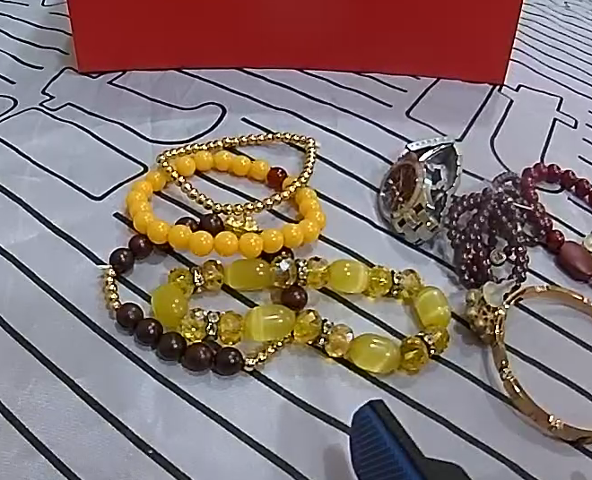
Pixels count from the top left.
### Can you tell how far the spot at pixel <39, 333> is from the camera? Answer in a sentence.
Seen from the camera, the spot at pixel <39, 333> lies at a depth of 0.146 m.

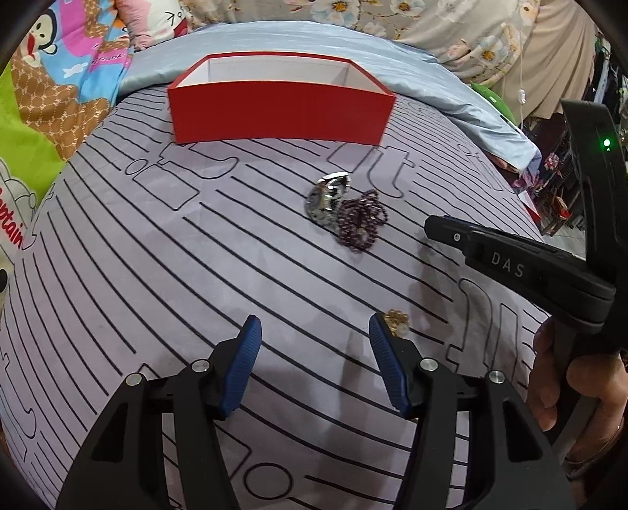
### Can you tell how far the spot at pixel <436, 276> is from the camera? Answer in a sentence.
Seen from the camera, the spot at pixel <436, 276> lies at a depth of 0.169 m.

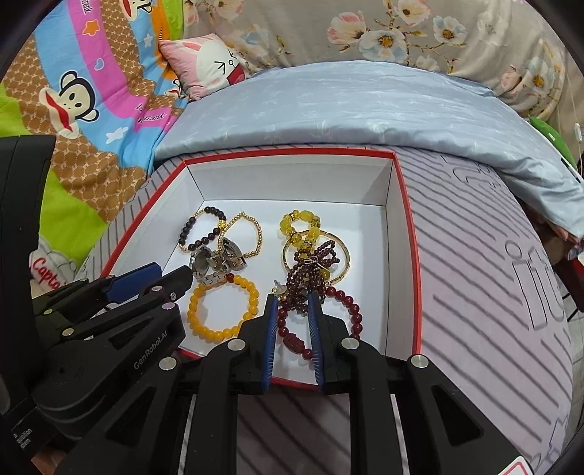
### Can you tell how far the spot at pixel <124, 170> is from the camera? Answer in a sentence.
Seen from the camera, the spot at pixel <124, 170> lies at a depth of 0.381 m.

